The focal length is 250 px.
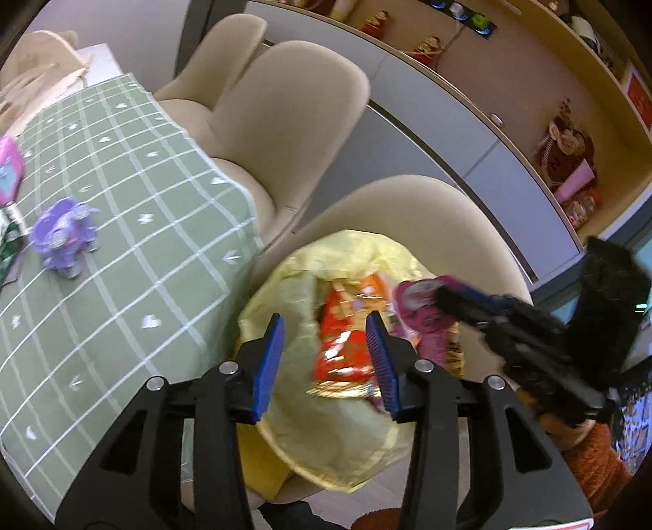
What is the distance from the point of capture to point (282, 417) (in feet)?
0.624

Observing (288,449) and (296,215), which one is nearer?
(288,449)

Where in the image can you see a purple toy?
[65,237]

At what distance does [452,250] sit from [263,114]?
604mm

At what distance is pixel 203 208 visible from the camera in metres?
0.240

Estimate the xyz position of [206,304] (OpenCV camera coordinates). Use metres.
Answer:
(-0.101, 0.038, 0.197)

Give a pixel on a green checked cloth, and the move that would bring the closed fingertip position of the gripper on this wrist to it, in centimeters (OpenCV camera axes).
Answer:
(122, 245), offset (-19.2, -4.9, 5.2)

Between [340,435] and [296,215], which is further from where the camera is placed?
[296,215]

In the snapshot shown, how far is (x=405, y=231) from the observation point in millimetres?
308

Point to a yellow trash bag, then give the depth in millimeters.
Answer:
(326, 444), 147 millimeters

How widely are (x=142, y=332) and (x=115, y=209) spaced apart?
138 mm

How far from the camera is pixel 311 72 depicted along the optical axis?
0.498 meters

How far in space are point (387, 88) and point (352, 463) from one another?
0.855m

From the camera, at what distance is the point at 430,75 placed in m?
0.516

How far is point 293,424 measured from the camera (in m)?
0.177

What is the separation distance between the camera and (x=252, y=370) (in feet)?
0.260

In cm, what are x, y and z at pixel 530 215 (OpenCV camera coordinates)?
(59.6, -13.1, 52.7)

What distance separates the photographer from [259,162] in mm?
715

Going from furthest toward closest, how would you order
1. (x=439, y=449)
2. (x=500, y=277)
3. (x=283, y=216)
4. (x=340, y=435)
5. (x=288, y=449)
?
(x=283, y=216), (x=500, y=277), (x=288, y=449), (x=340, y=435), (x=439, y=449)

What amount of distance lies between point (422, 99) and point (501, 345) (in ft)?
2.373
